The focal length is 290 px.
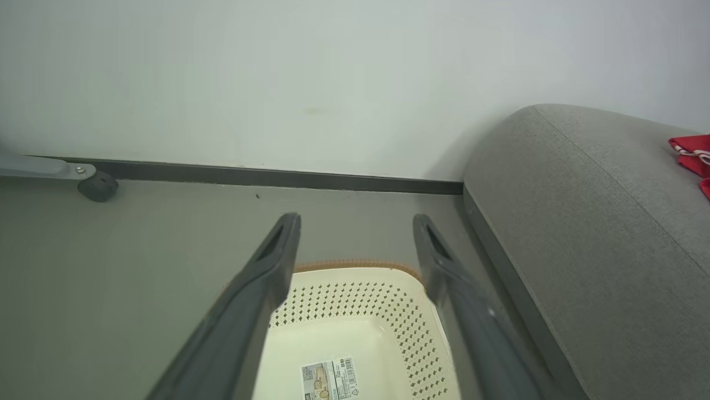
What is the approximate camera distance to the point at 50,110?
48.1 centimetres

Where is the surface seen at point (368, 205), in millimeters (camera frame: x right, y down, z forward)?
(36, 15, 723)

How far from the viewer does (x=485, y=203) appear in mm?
613

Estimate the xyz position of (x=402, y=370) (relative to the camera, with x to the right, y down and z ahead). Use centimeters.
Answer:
(8.1, 28.5, 45.3)

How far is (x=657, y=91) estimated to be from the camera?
25.11 inches

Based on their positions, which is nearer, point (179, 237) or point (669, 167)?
point (669, 167)

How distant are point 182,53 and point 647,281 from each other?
757 millimetres

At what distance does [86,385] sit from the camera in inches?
13.87

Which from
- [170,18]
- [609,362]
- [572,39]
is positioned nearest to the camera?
[609,362]

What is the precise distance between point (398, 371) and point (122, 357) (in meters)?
0.426

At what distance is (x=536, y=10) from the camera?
19.43 inches

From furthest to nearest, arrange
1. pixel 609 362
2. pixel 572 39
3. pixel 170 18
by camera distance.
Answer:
pixel 572 39, pixel 170 18, pixel 609 362

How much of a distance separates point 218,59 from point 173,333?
0.457 m

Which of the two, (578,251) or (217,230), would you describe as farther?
(217,230)

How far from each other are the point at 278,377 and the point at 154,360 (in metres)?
0.185

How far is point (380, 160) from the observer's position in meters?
0.693

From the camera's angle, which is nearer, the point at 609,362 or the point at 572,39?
the point at 609,362

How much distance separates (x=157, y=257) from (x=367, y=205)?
0.462m

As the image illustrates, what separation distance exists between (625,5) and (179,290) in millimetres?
959

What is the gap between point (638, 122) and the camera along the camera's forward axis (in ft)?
1.770

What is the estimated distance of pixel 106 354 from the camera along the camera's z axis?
0.383 m

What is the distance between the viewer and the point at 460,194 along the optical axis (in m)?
0.826

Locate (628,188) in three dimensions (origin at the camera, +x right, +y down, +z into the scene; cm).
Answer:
(39.8, -1.8, 39.2)
